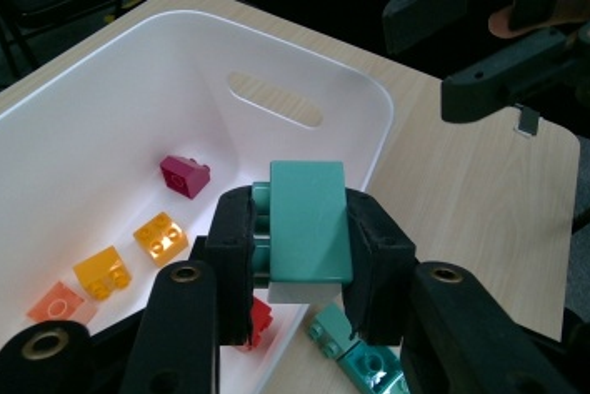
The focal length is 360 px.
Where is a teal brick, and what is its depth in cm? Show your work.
Position in the image: (309, 221)
Edges: (269, 232), (347, 232)
Span in pixels = 347 - 269 = 78 px
Actual span ≈ 1.8 cm
Distance = focal length × actual span / span in pixels = 360 × 1.8 / 78 = 8.3 cm
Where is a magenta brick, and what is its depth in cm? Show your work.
Position in the image: (185, 176)
Edges: (161, 165), (203, 184)
Span in pixels = √((203 - 161)² + (184 - 165)²) = 46 px
Actual span ≈ 4.2 cm
Distance = focal length × actual span / span in pixels = 360 × 4.2 / 46 = 32.9 cm
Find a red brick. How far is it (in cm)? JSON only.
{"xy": [260, 321], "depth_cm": 25.5}
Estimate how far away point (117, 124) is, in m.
0.27
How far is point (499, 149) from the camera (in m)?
0.41
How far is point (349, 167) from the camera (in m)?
0.27
